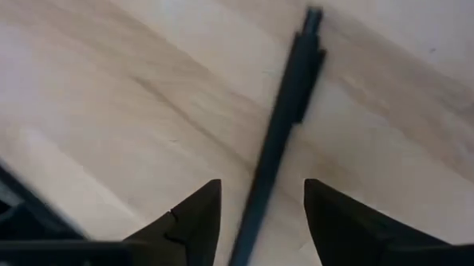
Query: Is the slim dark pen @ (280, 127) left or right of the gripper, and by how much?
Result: 0.7 cm right
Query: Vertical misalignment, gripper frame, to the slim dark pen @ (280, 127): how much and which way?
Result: 2.5 cm up
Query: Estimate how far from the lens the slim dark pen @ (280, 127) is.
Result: roughly 10.7 cm
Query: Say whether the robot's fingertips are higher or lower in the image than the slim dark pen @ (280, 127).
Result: lower
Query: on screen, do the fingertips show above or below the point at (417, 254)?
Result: above
